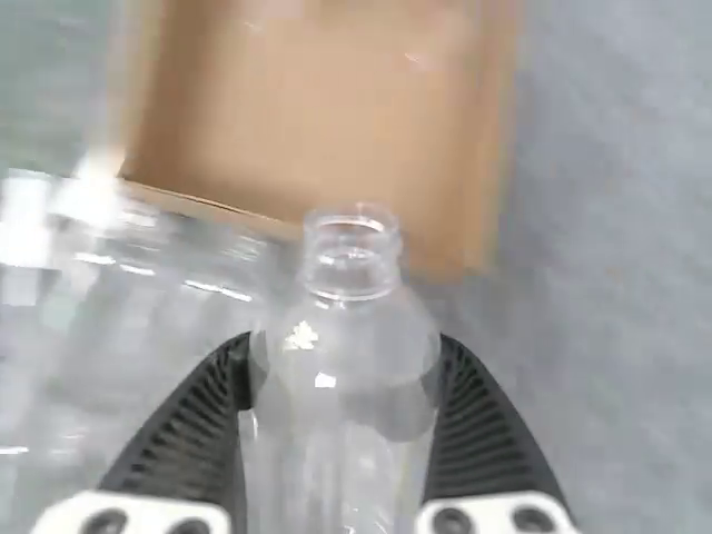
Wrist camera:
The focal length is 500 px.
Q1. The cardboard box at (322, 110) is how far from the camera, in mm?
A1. 262 mm from the camera.

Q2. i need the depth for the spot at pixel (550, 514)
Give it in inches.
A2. It's 3.0 in away.

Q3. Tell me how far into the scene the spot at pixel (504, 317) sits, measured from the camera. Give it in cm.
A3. Roughly 26.7 cm.

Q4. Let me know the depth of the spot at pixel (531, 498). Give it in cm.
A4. Looks like 7.8 cm.

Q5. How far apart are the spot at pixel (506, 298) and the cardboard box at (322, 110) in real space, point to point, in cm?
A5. Straight line: 13.9 cm.

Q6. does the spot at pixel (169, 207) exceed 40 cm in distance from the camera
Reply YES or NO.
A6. NO

